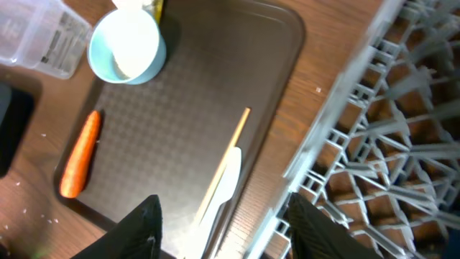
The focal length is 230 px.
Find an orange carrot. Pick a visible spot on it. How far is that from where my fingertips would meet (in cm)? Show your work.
Where the fingertips would meet: at (227, 213), depth ≈ 9.5 cm
Orange carrot: at (74, 177), depth ≈ 35.9 cm
Ahead = object depth − fingertip depth = 35.9 − 9.5 = 26.4 cm
Right of the fingertips ≈ -23.8 cm
Down from the fingertips ≈ 4.1 cm
Total distance = √(ahead² + right² + down²) = √(26.4² + (-23.8)² + 4.1²) = 35.8 cm
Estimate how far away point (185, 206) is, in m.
0.339
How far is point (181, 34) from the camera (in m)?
0.381
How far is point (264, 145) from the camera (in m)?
0.330
